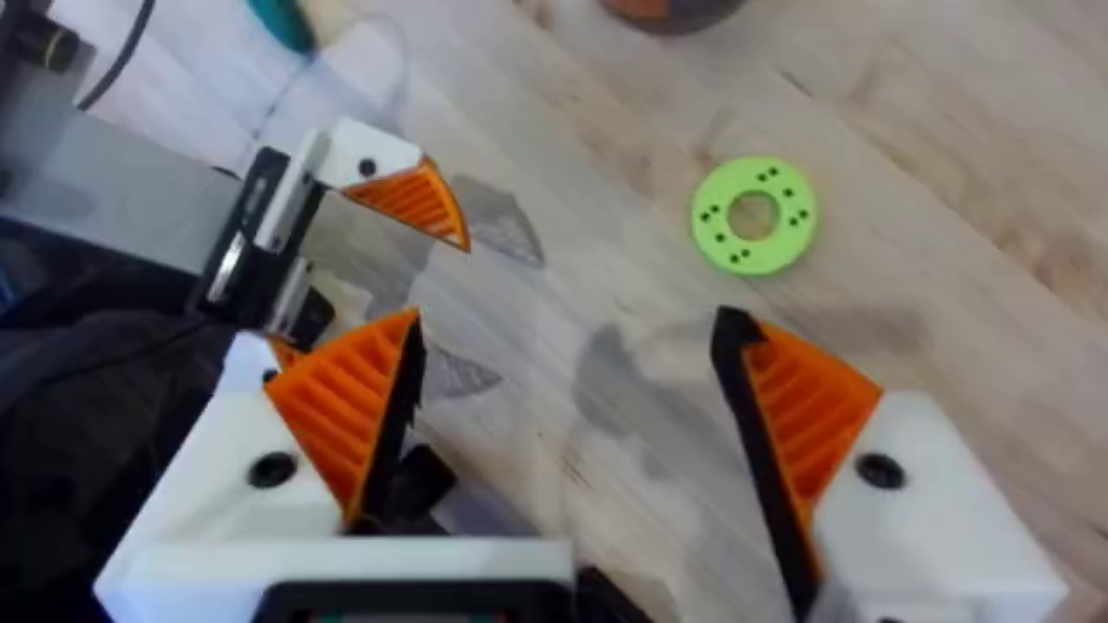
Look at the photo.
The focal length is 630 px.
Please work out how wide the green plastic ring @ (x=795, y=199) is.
8.9 cm
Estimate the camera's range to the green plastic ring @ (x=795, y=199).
45.5 cm
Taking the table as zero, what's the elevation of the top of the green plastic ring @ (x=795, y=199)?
2.0 cm
